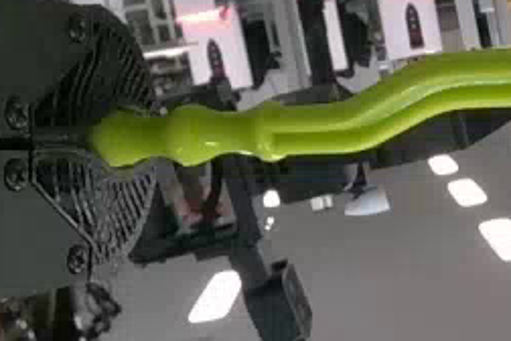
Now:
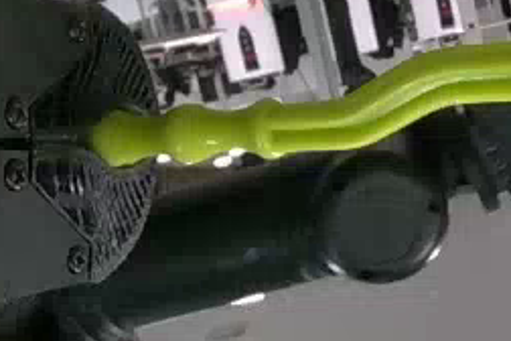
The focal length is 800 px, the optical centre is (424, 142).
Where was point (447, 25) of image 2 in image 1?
[416, 46]
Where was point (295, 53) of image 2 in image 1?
[262, 69]
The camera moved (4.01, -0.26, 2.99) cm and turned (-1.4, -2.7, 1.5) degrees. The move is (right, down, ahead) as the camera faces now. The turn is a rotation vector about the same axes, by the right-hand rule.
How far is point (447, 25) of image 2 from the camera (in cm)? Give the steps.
In image 1: (416, 46)
Lens distortion: small
Without the rotation = (416, 46) rotated by (1.4, 2.7, -1.5) degrees = (451, 26)
Shift in x = 451 - 447 = 4 px, too small to triangulate
Depth ≈ 635.4 cm
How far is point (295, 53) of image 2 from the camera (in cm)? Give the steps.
In image 1: (262, 69)
Lens distortion: small
Without the rotation = (262, 69) rotated by (1.4, 2.7, -1.5) degrees = (298, 54)
Shift in x = 298 - 295 = 3 px, too small to triangulate
Depth ≈ 635.4 cm
